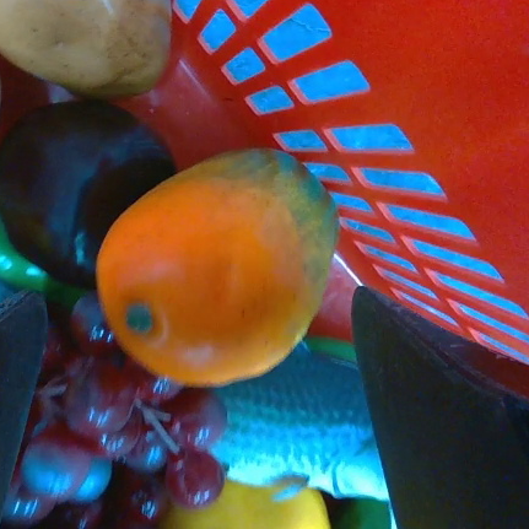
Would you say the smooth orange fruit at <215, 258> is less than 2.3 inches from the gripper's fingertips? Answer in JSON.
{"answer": true}

